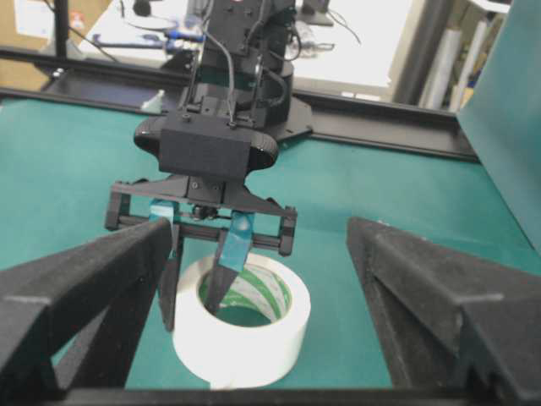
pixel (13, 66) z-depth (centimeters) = 101.9
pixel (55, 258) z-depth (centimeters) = 11.1
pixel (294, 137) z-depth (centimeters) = 86.5
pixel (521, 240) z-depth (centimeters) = 73.8
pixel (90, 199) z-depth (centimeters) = 61.9
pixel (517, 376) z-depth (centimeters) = 7.8
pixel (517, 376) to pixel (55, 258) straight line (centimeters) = 8.6
